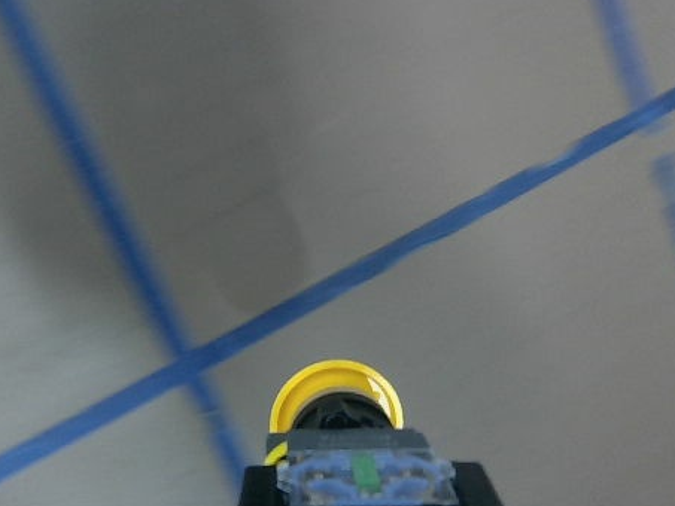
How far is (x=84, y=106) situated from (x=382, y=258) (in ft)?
0.452

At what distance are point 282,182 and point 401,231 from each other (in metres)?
0.058

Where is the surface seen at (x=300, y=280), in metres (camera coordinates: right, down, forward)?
(-0.016, 0.012, 0.294)

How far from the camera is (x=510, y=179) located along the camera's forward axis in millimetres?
323

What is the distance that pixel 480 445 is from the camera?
0.328 m

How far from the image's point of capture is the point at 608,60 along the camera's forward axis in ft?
1.102

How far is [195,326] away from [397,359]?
0.092 metres

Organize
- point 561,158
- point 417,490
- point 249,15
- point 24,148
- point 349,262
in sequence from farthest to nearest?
point 561,158 > point 349,262 > point 249,15 > point 24,148 > point 417,490

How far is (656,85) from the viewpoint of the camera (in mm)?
345

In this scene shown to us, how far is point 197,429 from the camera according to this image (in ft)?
0.932

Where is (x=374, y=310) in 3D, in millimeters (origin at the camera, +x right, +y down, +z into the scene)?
(16, 25, 306)

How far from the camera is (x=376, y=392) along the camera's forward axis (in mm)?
197

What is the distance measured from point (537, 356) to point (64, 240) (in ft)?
0.721

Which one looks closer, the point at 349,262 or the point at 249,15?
the point at 249,15

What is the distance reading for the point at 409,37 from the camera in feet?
0.992

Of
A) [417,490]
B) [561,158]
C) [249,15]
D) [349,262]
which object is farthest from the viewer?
[561,158]

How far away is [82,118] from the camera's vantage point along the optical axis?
0.860ft

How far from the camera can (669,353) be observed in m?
0.360

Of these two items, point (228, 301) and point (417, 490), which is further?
point (228, 301)

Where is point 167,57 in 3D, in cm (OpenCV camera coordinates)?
(-6.7, -7.7, 27.1)

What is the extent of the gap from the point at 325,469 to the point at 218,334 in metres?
0.149

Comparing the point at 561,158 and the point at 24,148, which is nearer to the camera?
the point at 24,148

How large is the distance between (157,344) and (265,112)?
10.5 cm
